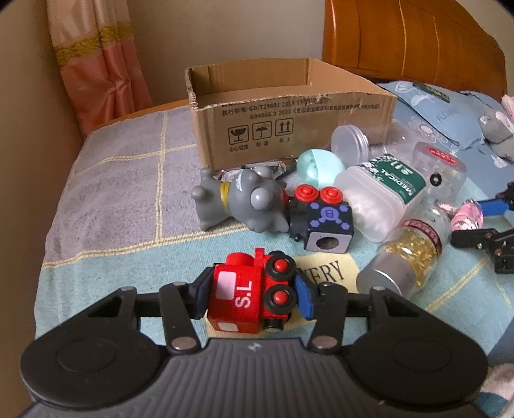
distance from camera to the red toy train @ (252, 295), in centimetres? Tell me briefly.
Measured from the camera, the red toy train @ (252, 295) is 12.5 centimetres away.
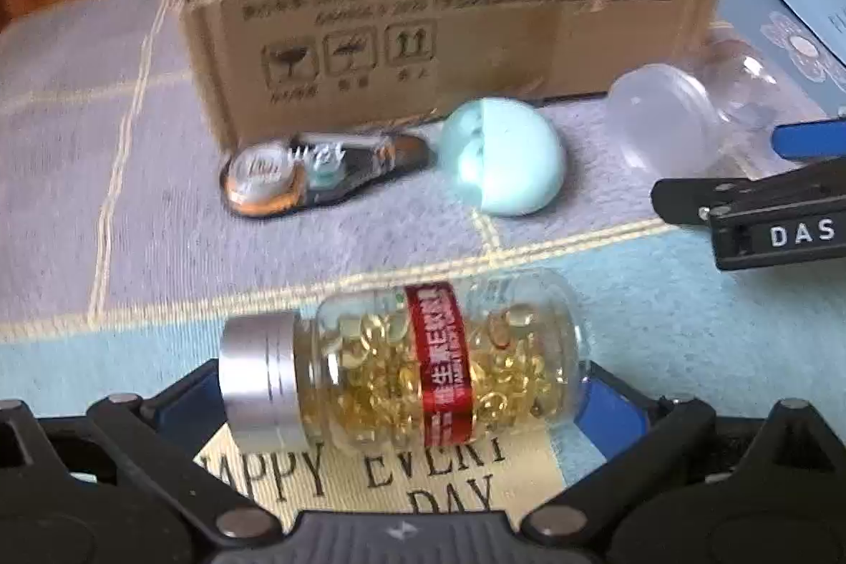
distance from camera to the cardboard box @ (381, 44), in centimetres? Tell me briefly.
Measured from the camera, the cardboard box @ (381, 44) is 20.1 centimetres away.
